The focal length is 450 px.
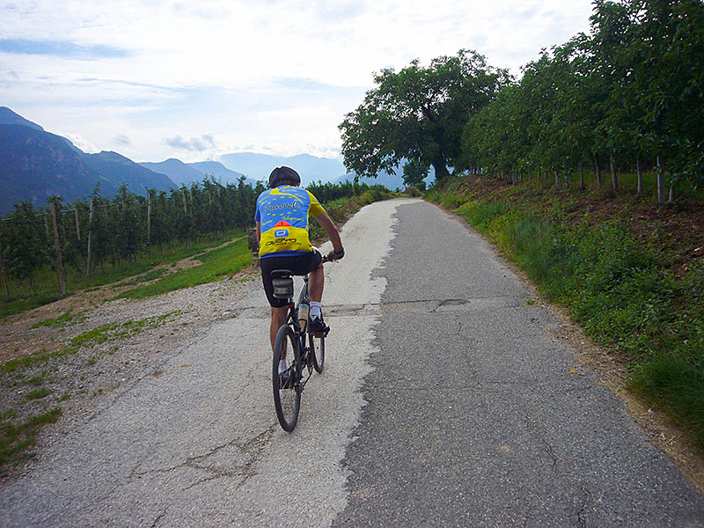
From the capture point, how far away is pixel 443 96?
3850cm

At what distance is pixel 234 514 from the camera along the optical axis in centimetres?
258

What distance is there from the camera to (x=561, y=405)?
361 cm

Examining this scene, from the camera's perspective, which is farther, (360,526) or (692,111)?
(692,111)

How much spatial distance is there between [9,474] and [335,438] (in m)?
2.29

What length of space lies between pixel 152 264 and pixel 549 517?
2141cm

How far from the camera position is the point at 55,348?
689 cm

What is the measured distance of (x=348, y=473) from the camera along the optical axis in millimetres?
2900

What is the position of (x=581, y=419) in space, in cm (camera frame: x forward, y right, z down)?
(338, 172, 117)

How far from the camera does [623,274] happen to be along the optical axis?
5.59 metres

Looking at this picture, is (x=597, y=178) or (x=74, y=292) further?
(x=74, y=292)

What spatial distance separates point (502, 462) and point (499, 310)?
11.3ft

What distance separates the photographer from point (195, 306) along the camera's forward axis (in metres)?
7.89

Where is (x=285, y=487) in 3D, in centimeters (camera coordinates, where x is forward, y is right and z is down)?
(280, -41, 139)

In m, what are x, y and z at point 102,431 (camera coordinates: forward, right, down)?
(3.69, -2.04, 1.37)

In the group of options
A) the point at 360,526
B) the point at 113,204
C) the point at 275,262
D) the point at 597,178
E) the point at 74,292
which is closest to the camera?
the point at 360,526

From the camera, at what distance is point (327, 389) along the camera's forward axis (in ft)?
13.6

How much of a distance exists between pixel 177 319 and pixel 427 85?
118ft

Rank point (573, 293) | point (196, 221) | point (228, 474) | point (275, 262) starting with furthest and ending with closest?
point (196, 221) > point (573, 293) > point (275, 262) > point (228, 474)

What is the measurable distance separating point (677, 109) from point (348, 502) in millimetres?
6876

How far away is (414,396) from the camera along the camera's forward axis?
12.8 feet

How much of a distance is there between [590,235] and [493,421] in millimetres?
5097

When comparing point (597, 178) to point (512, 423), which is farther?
point (597, 178)
